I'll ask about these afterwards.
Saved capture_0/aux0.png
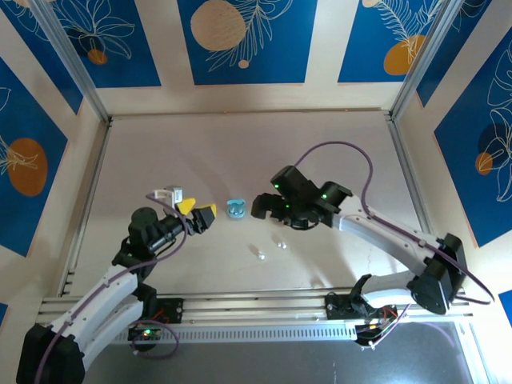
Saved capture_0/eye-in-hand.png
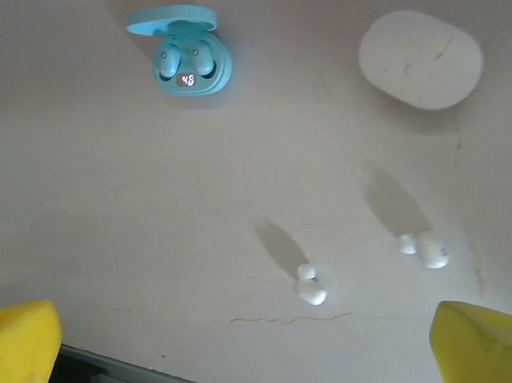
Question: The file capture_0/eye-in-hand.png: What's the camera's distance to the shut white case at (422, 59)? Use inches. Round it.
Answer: 7 inches from the camera.

